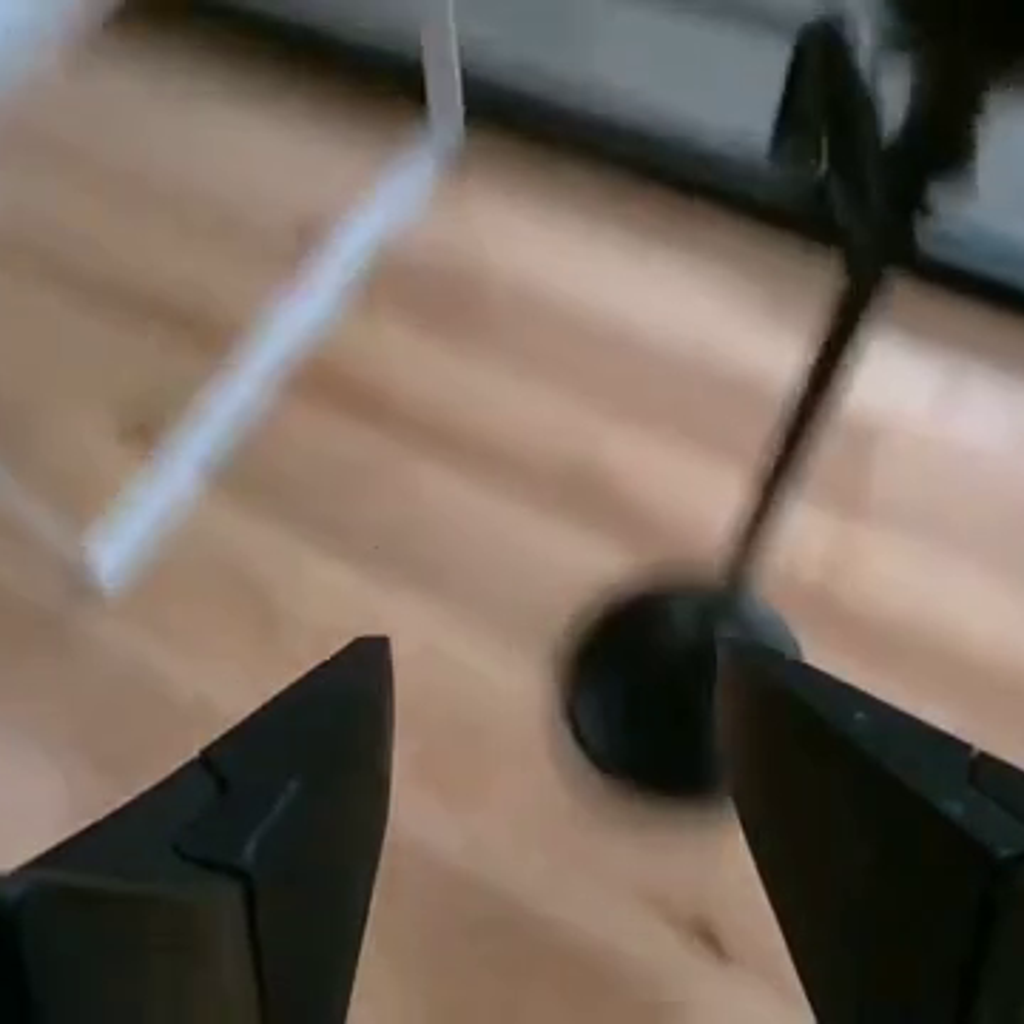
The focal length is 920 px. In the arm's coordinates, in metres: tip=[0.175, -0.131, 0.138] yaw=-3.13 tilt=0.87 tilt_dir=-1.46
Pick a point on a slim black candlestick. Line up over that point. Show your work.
Slim black candlestick: pixel (652, 684)
Going straight down, the gripper lands at: (590, 864)
Offset right in the picture ≈ 0.020 m
Offset up in the picture ≈ 0.048 m
Picture right, in the arm's axes = (cos(yaw), sin(yaw)) = (cos(-3.13), sin(-3.13)) = (-1.000, -0.012)
Picture up, in the arm's axes = (-sin(yaw), cos(yaw)) = (0.012, -1.000)
Move = offset right · picture right + offset up · picture up = 0.020 · (-1.000, -0.012) + 0.048 · (0.012, -1.000) = (-0.019, -0.048) m
Target = tip + move = (0.175, -0.131) + (-0.019, -0.048) = (0.156, -0.179) m
Distance to move = √((-0.019)² + (-0.048)²) = 0.052 m
Lined up already (within 0.02 m)? 0.052 ≥ 0.02, so no
